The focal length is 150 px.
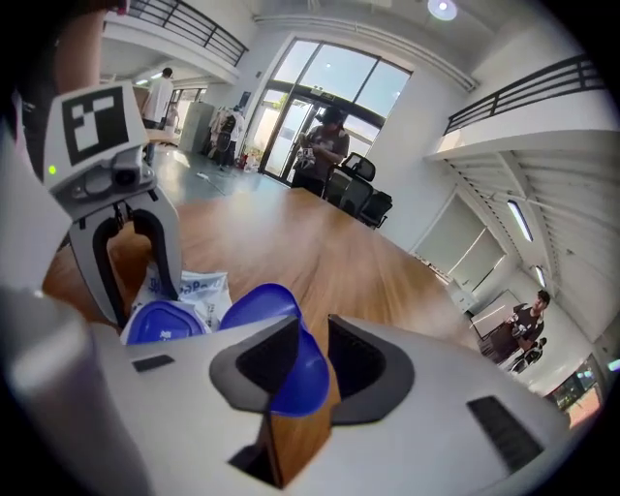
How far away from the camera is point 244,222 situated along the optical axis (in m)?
0.309

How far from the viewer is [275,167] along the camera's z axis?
4099 mm

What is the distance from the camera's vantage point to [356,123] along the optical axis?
3.030m

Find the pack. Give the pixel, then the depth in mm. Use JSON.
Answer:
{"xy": [194, 289], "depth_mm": 133}

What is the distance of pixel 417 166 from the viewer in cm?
275.3

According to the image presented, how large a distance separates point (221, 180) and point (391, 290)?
366.0 cm

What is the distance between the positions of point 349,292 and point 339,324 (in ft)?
0.660

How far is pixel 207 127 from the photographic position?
3.030 m

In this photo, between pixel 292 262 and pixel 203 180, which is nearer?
pixel 292 262

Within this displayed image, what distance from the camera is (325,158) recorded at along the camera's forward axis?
128.2 centimetres

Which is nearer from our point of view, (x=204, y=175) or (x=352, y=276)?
(x=352, y=276)

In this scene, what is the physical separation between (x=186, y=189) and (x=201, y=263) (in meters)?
2.923

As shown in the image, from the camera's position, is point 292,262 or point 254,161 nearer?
point 292,262

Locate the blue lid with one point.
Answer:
(291, 384)

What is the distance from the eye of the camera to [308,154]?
1277mm

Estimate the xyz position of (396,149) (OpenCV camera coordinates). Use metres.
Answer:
(1.993, -2.206, 2.771)

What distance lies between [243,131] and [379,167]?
4144mm

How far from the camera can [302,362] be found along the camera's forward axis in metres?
0.108

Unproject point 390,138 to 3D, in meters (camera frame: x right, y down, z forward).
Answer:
(1.859, -2.479, 2.715)
